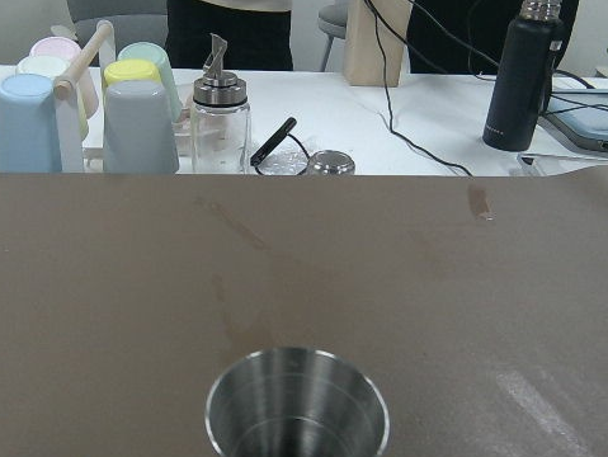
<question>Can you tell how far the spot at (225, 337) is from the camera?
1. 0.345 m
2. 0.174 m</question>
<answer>1</answer>
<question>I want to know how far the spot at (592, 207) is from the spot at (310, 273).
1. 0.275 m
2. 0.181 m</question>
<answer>1</answer>
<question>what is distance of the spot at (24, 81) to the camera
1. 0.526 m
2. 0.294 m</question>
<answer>1</answer>
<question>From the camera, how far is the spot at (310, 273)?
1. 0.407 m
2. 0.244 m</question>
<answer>1</answer>
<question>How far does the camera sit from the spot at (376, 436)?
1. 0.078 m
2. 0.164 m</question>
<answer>2</answer>
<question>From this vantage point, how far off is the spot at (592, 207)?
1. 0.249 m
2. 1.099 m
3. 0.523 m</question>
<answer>3</answer>
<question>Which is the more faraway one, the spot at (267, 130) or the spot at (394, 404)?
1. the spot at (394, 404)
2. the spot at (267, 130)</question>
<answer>2</answer>
